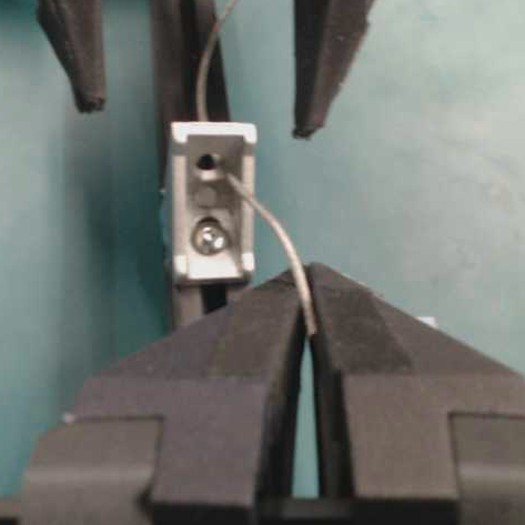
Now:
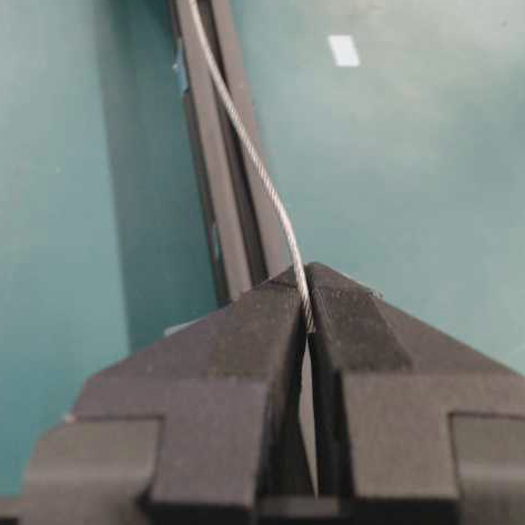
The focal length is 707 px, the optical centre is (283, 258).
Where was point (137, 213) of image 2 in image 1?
out of view
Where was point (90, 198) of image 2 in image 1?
out of view
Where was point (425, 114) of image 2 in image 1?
out of view
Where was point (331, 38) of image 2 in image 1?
hidden
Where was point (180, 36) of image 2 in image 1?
hidden
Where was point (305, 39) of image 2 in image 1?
hidden
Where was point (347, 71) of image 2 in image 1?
hidden
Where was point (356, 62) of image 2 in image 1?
hidden
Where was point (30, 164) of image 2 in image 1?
out of view
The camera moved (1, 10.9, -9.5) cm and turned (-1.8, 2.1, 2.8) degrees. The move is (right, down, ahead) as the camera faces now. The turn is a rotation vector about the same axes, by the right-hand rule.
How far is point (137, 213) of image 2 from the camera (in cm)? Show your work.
Match in image 1: out of view, so can't triangulate
Estimated depth ≈ 25.0 cm
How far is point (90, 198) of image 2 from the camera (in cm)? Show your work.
Match in image 1: out of view, so can't triangulate
Estimated depth ≈ 25.0 cm
